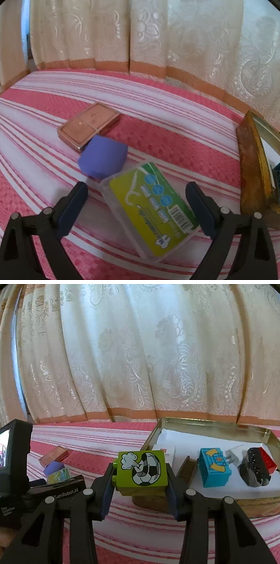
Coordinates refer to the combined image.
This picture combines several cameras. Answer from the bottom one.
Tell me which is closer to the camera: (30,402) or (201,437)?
(201,437)

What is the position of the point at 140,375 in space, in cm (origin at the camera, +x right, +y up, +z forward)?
(0.3, 13.0, 34.2)

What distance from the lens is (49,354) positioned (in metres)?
0.337

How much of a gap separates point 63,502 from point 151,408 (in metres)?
0.351

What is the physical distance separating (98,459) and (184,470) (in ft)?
0.583

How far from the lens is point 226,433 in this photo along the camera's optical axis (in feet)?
0.861

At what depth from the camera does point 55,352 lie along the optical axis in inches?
12.97

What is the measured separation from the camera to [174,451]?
218 millimetres

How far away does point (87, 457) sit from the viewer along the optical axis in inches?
10.93

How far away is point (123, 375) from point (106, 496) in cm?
33.9

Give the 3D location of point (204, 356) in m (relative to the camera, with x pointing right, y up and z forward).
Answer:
(0.166, 0.178, 0.284)

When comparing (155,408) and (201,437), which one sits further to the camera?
(155,408)

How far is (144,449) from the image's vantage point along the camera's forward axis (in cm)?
20.9

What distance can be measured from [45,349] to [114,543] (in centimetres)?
59.3

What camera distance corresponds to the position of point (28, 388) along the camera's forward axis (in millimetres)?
439

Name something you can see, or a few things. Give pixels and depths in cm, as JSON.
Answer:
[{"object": "green football block", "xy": [141, 471], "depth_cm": 9.4}]

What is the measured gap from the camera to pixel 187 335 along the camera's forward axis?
258 millimetres

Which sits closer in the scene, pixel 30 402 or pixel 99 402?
pixel 99 402
